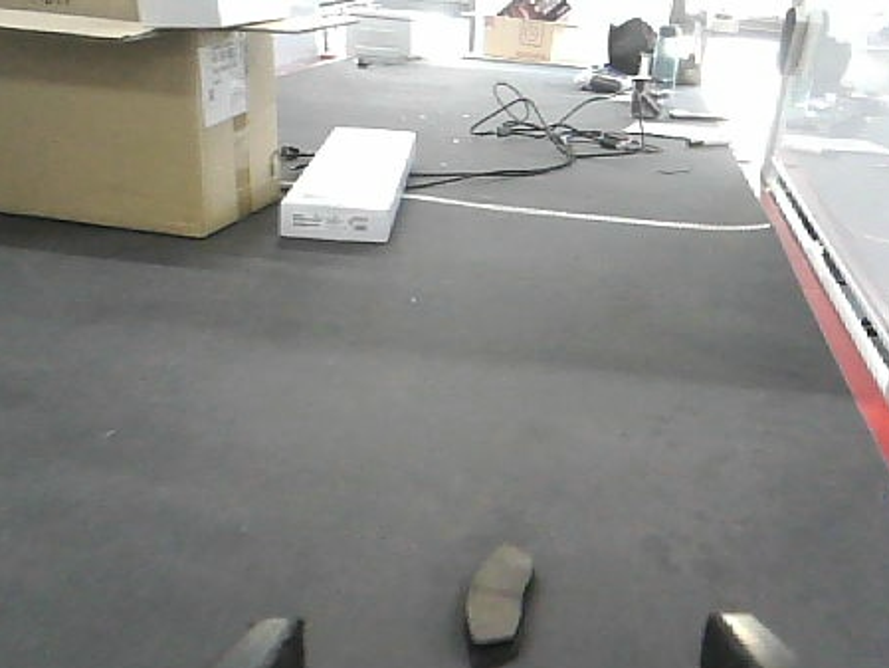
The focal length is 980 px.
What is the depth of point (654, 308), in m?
1.106
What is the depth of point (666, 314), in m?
1.087
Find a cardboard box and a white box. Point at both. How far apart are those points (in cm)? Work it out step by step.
Cardboard box: at (149, 133), depth ≈ 117.2 cm
White box: at (347, 197), depth ≈ 128.2 cm
Offset in the image plane ≈ 22.2 cm
Depth offset = 128.2 - 117.2 = 11.0 cm
Straight-line distance = √(offset in the image plane² + depth offset²) = √(22.2² + 11.0²) = 24.8 cm
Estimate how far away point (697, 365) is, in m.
0.952
